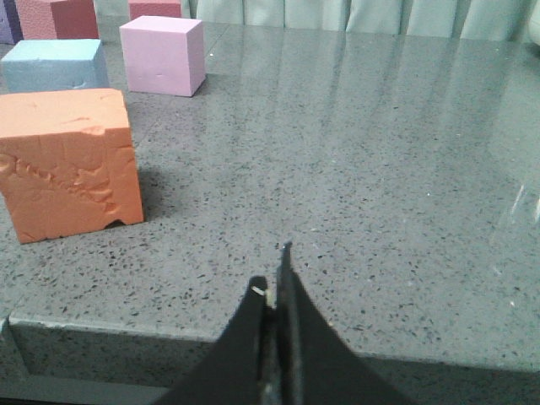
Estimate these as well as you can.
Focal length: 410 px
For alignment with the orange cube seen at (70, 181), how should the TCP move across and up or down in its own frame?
0.102 m to the left / 0.003 m up.

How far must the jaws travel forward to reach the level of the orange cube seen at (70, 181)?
Roughly 0.098 m.

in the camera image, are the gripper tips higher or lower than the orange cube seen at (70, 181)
Lower.

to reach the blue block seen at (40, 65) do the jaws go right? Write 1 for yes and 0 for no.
0

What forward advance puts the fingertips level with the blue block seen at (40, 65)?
Roughly 0.206 m.

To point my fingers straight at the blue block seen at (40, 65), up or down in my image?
Up.

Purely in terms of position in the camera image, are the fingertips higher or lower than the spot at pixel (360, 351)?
Higher.

